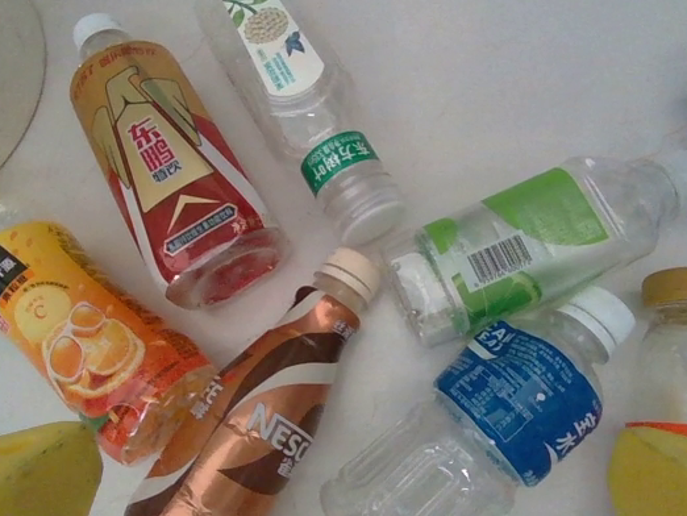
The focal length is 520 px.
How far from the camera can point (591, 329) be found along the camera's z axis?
0.227 m

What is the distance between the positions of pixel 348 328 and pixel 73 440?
17.6cm

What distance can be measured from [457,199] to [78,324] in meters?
0.208

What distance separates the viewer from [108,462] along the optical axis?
279 millimetres

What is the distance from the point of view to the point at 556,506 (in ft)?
0.823

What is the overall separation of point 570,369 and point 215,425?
0.152 metres

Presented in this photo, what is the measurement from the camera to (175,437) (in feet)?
0.772

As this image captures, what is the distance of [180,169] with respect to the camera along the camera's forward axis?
0.815 ft

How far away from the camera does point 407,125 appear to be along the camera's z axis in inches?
12.32

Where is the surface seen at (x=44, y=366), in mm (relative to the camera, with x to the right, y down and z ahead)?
(-140, 51, 240)

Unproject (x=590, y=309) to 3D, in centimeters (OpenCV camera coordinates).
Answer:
(11.1, 2.3, 23.1)

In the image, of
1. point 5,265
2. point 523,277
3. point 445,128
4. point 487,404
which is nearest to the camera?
point 487,404

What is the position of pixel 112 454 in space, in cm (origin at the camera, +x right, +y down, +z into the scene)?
(-10.7, 9.1, 23.6)

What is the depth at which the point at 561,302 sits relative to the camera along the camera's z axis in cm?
23.8

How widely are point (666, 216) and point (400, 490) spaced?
0.179 metres

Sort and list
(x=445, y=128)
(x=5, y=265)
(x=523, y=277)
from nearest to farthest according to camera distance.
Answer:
(x=523, y=277), (x=5, y=265), (x=445, y=128)

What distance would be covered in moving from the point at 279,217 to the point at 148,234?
8.3 cm

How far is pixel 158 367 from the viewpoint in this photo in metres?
0.233

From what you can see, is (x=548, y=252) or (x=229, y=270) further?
(x=229, y=270)

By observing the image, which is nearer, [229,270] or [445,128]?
[229,270]

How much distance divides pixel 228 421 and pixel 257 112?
0.507ft

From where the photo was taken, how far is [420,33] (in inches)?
12.93

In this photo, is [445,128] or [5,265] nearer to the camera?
[5,265]
